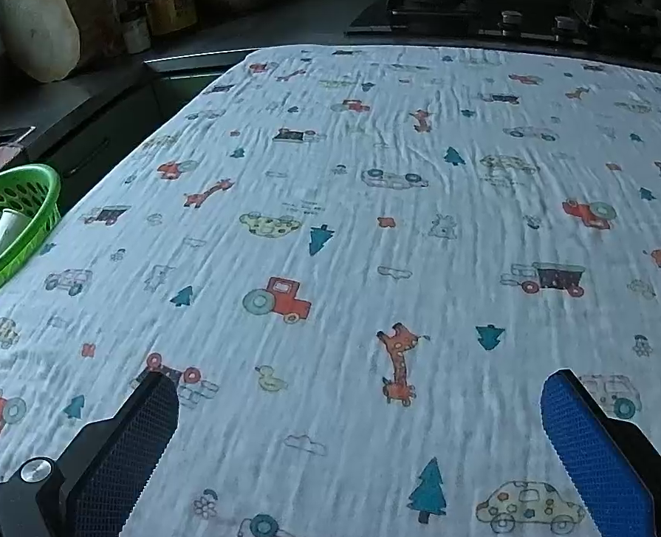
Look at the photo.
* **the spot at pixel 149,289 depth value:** 31.4 centimeters
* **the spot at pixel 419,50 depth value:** 61.8 centimeters
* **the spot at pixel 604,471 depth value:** 7.2 centimeters
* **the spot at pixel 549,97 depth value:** 46.1 centimeters
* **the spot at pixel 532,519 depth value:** 16.8 centimeters
